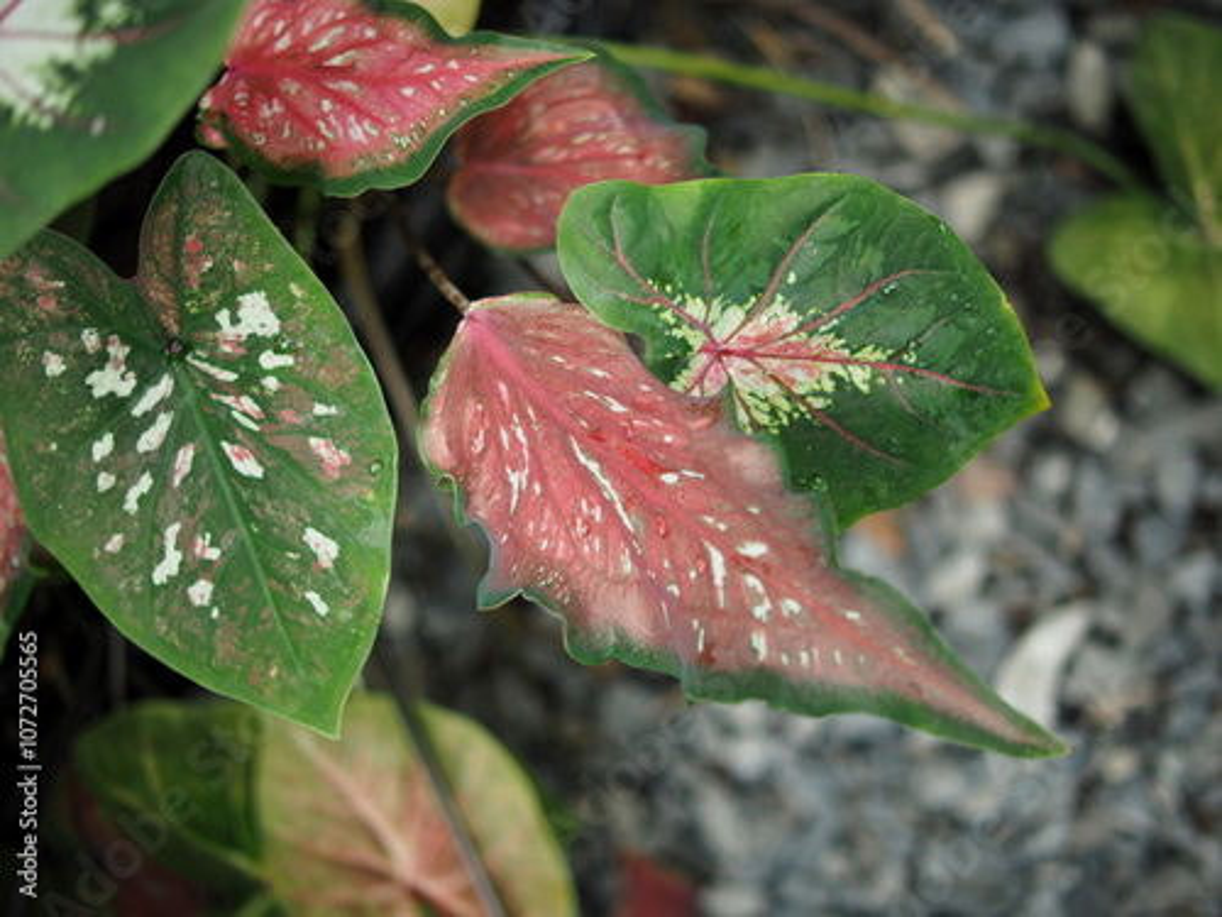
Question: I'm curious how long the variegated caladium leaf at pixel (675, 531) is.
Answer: Around 14.3 cm.

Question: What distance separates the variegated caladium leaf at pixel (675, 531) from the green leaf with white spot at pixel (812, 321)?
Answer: Around 5.0 cm.

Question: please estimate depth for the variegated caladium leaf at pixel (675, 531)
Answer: Around 28.0 cm.

